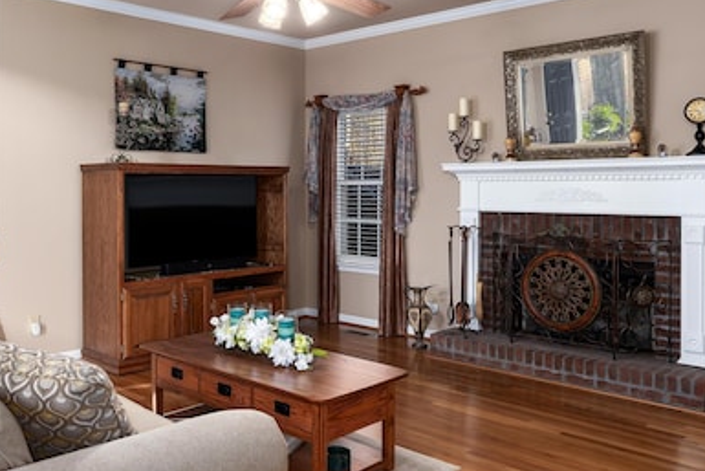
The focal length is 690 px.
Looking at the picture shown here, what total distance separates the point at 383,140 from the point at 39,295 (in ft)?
10.7

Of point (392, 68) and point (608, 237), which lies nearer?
point (608, 237)

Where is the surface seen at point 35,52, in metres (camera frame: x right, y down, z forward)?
(-2.29, -1.32, 4.75)

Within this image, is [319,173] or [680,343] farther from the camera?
[319,173]

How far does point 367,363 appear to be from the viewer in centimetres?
350

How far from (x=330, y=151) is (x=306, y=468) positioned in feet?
12.9

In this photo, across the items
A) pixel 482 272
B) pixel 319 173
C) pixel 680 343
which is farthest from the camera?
pixel 319 173

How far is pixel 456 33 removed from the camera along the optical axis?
574 cm

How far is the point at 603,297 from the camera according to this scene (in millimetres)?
4971

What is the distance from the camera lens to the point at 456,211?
588 cm

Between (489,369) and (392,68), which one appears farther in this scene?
(392,68)

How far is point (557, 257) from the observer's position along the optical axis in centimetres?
514

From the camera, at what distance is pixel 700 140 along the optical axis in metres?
4.57

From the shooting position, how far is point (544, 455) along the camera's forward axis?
358 centimetres

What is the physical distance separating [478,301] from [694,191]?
5.61ft

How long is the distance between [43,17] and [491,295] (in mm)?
3988

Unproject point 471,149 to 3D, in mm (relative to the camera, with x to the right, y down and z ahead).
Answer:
(955, -706, 5723)

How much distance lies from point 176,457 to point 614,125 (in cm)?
417

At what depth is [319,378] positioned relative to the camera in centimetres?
321

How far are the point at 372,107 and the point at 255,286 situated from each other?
6.39 ft

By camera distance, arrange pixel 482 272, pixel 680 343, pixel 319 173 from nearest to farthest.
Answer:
pixel 680 343
pixel 482 272
pixel 319 173

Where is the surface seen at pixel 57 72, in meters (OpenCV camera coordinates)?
(-2.18, -1.21, 4.89)

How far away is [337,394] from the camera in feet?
9.73
